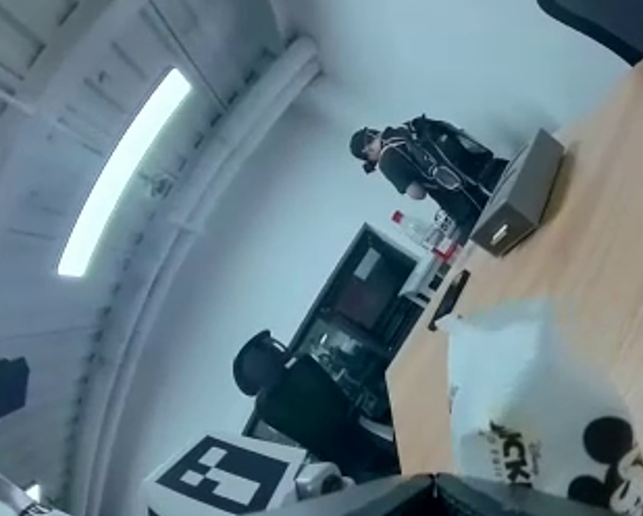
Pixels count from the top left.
Depth estimate for the spot at pixel (190, 311), please. Use metres. Roughly is fine.
3.1 m
I need to know if the spot at pixel (213, 371) is closer than 2 m to the camera. True or false?
false
What distance is the spot at pixel (265, 319) from the camera at? Use metres. Roughly is fine.
3.0 m
